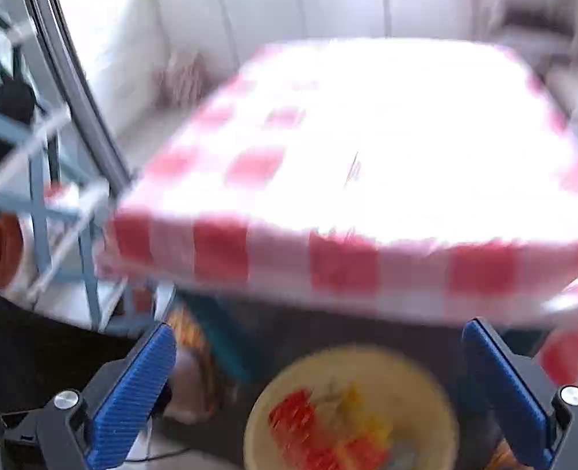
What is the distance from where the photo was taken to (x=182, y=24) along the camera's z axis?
4.668 ft

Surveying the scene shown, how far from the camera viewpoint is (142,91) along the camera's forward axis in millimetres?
1455

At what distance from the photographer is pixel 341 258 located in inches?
10.29

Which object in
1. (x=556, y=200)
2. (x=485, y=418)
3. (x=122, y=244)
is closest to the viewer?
(x=556, y=200)

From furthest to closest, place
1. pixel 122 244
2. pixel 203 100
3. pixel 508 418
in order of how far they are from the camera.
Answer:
pixel 203 100 > pixel 122 244 > pixel 508 418

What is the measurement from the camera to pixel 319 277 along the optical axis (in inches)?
10.72

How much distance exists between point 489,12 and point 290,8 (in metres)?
0.809

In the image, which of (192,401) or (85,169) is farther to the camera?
(85,169)

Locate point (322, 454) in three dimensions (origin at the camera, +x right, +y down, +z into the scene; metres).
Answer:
(0.038, 0.288, 0.396)

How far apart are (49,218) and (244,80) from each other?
38.9 centimetres

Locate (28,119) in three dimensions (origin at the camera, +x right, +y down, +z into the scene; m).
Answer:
(-0.416, -0.175, 0.423)

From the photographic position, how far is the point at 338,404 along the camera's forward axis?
39.5cm

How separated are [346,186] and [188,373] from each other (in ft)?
1.479

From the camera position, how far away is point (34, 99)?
1.401 feet

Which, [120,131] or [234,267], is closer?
[234,267]

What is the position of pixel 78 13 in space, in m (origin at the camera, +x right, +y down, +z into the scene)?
(-0.843, -0.839, 0.988)

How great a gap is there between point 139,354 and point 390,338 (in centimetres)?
62.9

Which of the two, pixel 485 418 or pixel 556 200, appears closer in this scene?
pixel 556 200

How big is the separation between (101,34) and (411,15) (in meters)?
1.269

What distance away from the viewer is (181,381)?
546 mm

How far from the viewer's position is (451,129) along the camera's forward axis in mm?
356

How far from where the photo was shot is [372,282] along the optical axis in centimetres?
26.0

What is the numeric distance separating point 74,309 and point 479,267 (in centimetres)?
67.9
